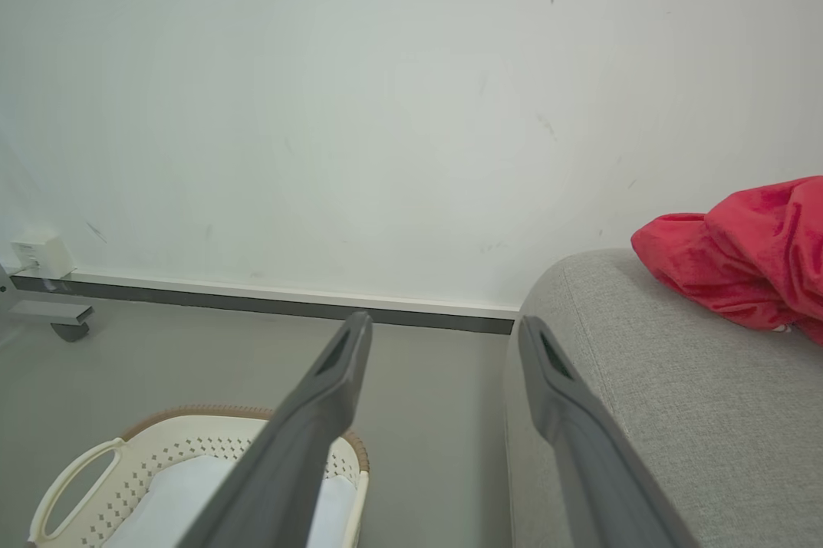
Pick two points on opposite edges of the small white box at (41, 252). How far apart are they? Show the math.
Actual span ≈ 10.3 cm
Edges: (31, 234), (56, 278)
Apparent span = √((56 − 31)² + (278 − 234)²) = 51 px
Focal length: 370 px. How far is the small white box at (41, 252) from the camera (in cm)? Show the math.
Depth = focal length × actual span / apparent span = 370 × 10.3 / 51 = 74.7 cm
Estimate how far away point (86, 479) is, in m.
0.513
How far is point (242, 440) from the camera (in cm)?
47.5
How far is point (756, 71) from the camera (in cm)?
51.0
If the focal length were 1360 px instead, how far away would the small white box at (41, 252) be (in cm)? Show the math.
Depth = focal length × actual span / apparent span = 1360 × 10.3 / 51 = 274.7 cm
